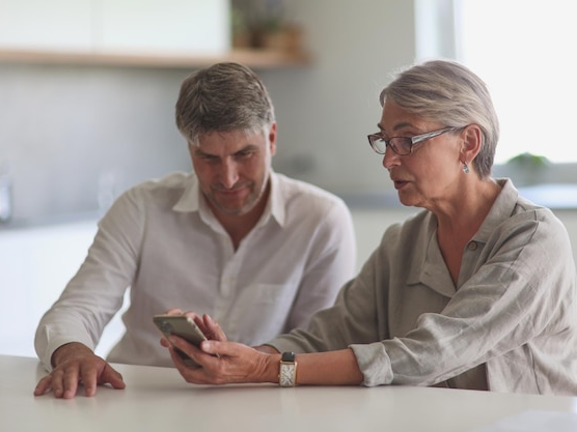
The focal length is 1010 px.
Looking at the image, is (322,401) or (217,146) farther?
(217,146)

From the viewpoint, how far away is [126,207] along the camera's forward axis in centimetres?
247

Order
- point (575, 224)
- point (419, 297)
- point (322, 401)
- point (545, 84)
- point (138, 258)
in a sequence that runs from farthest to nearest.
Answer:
point (545, 84) → point (575, 224) → point (138, 258) → point (419, 297) → point (322, 401)

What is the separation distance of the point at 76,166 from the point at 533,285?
10.1 ft

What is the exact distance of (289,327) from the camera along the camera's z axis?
2.46 meters

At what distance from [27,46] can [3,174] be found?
605mm

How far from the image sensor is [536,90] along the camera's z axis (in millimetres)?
4535

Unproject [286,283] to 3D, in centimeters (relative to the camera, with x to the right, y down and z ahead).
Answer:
(0, 16, 242)

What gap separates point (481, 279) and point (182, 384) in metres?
0.56

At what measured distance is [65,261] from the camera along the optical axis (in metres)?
3.84

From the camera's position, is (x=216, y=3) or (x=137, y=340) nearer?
(x=137, y=340)

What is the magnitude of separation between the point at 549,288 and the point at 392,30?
10.2ft

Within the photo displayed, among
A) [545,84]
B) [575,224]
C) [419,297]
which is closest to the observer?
[419,297]

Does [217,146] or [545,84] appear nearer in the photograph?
[217,146]

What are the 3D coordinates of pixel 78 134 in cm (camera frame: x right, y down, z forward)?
(-94, -37, 452)

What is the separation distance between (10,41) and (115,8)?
0.54m

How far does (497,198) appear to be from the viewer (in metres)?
1.95

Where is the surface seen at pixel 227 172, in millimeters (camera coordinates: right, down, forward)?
(-137, -99, 2276)

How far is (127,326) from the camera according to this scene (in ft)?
8.25

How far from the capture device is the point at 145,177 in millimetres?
4860

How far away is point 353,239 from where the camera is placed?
8.25ft

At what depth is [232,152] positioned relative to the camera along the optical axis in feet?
7.43

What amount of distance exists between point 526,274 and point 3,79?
9.82ft
